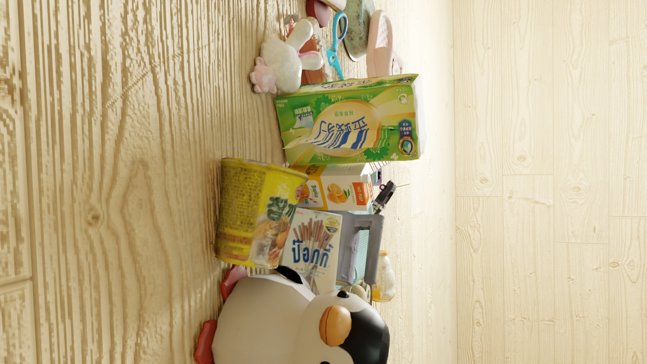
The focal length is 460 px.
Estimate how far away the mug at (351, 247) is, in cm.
70.9
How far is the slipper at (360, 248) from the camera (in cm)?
86.9
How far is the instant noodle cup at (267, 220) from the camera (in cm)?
50.5
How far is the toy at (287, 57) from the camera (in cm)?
61.0
